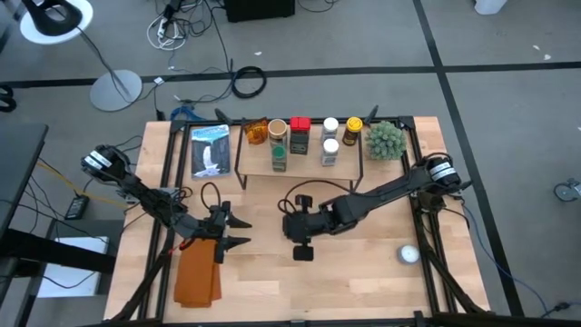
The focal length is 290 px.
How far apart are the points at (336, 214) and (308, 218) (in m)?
0.073
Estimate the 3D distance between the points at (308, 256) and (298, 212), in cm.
12.5
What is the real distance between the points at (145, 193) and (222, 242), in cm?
25.0
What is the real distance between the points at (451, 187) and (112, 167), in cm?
81.6
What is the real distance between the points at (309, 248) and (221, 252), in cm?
24.3
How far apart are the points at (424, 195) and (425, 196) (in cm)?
0.5
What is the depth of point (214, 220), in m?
0.808
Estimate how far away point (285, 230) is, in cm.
76.6
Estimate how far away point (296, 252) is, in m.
0.788
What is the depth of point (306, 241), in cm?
81.1
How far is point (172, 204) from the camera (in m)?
0.834
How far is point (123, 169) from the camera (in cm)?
75.2
